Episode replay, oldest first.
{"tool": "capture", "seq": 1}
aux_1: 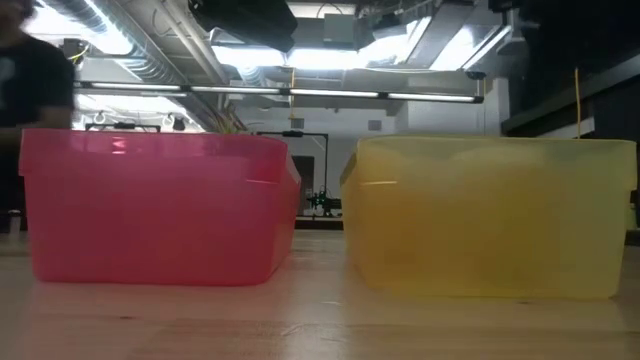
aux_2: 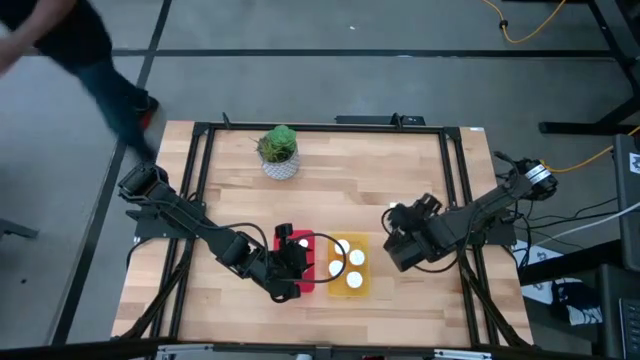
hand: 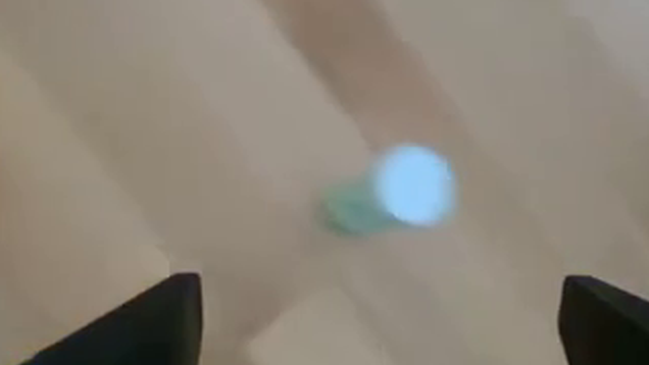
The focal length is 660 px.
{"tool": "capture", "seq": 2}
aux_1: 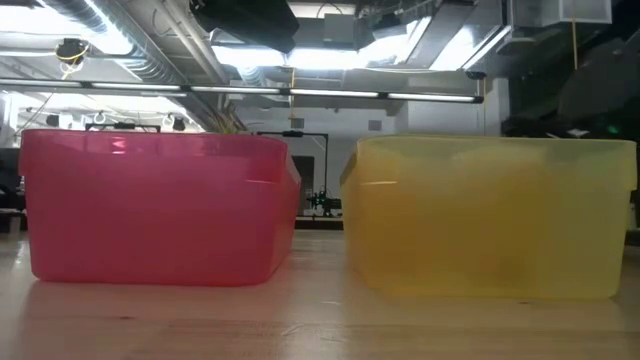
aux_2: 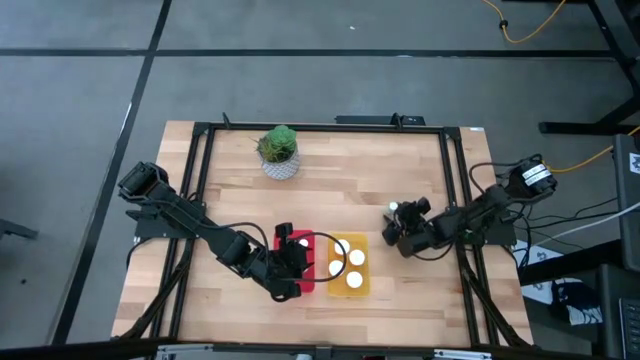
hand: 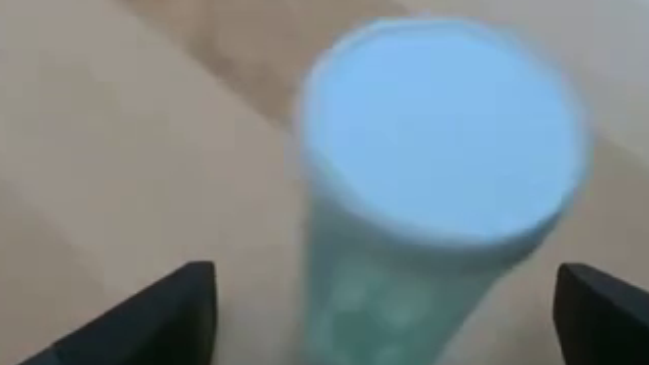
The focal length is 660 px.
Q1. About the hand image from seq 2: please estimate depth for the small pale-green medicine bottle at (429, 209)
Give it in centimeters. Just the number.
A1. 5.6

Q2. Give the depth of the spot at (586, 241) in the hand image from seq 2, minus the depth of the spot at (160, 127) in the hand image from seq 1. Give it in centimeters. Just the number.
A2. -12.8

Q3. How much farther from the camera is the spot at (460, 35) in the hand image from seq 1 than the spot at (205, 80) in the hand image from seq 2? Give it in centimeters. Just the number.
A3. 16.3

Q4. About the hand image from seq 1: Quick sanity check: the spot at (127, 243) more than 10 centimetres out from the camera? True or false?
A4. true

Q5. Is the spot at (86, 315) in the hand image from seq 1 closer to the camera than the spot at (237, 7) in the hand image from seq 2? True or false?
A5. false

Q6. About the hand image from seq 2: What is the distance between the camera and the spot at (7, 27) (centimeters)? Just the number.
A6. 14.8

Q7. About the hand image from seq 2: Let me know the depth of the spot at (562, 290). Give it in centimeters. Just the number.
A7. 10.6

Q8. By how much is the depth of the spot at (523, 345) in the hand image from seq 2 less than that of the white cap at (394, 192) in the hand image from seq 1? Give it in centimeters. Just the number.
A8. 10.3

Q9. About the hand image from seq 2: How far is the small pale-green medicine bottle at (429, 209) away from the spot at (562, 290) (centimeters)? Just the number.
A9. 6.0

